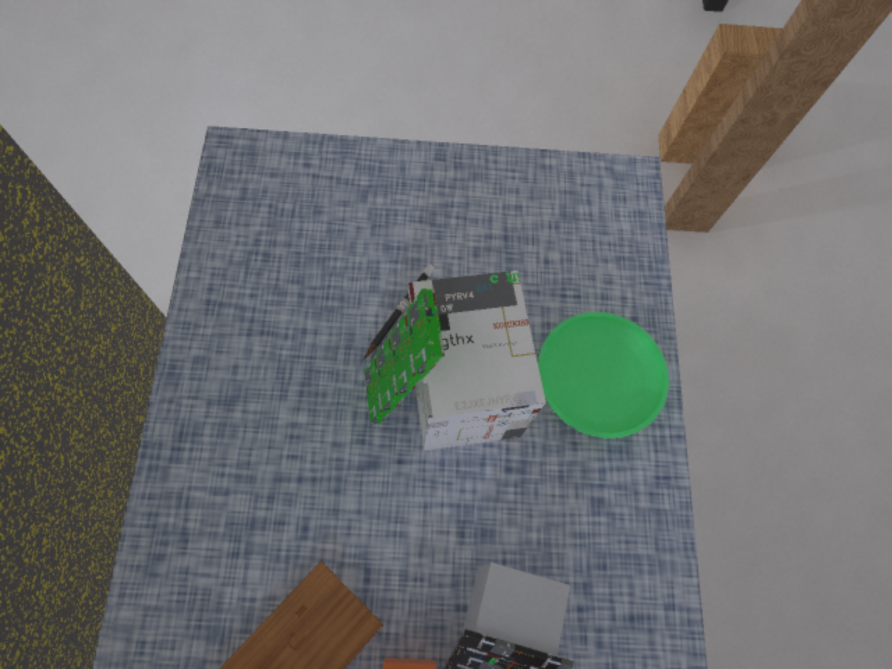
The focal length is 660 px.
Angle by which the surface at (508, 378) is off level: 0 degrees
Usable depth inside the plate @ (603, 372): 0.014 meters
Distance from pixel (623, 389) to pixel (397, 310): 0.252 meters
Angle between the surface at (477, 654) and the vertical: 19 degrees
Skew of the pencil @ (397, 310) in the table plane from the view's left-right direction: 58 degrees
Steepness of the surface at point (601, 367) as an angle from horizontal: 0 degrees
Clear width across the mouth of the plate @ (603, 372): 0.127 meters
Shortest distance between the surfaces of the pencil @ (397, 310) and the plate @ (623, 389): 0.145 meters
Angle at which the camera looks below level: 68 degrees
